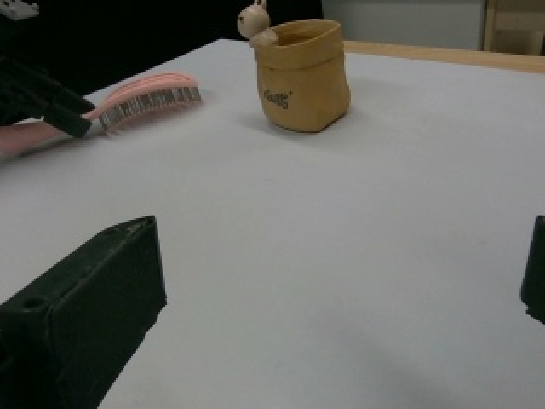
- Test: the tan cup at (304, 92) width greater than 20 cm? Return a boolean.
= False
